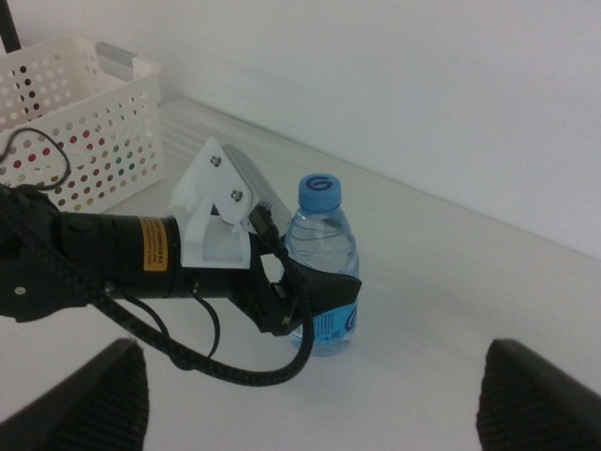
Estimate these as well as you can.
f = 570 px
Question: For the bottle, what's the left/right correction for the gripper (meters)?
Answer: 0.016 meters right

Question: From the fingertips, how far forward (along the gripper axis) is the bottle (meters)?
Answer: 0.292 meters

